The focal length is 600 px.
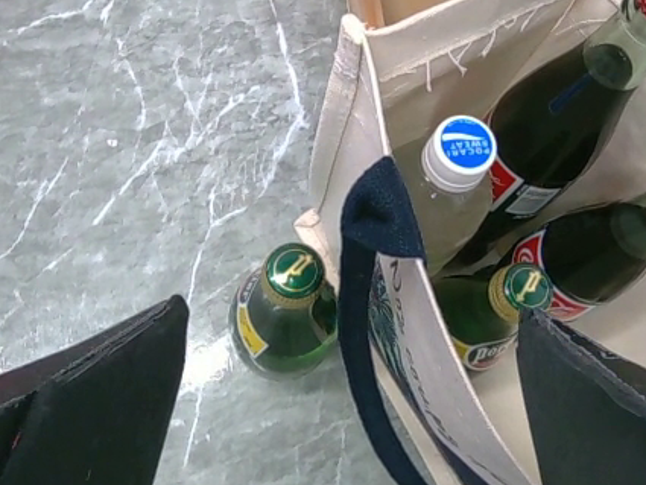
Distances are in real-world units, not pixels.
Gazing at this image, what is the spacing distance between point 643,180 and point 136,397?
1.007 ft

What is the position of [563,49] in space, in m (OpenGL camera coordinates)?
(0.120, 0.097, -0.288)

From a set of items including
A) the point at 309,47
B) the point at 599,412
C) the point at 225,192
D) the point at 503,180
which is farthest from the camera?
the point at 309,47

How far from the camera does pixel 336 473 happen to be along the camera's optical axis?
413 millimetres

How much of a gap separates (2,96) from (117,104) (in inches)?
3.31

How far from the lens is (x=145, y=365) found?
126 mm

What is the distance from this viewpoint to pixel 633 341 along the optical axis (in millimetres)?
384

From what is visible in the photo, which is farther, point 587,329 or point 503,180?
point 587,329

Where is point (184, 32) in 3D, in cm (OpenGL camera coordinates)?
(-11.4, 17.5, -50.7)

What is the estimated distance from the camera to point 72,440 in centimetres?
9.7

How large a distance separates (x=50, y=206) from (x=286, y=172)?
0.174 meters

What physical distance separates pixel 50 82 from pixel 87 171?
81 mm

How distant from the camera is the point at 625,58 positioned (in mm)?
230

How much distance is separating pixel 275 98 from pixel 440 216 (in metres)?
0.247

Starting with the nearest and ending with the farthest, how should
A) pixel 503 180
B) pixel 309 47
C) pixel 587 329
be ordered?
pixel 503 180 → pixel 587 329 → pixel 309 47

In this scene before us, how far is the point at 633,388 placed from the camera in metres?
0.088

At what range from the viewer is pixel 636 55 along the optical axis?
0.738 feet

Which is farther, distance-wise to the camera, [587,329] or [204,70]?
[204,70]

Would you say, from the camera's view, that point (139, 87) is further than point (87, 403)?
Yes

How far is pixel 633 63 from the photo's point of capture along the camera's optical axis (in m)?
0.229

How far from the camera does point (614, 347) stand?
39.9cm

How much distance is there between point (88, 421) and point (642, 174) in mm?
320

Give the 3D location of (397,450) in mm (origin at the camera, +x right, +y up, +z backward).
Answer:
(39, -107, -303)
